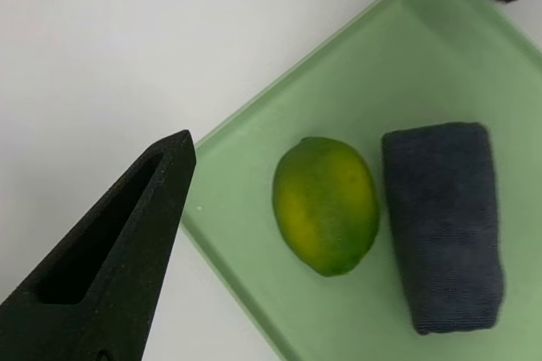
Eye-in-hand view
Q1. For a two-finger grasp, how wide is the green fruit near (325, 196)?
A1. 5.9cm

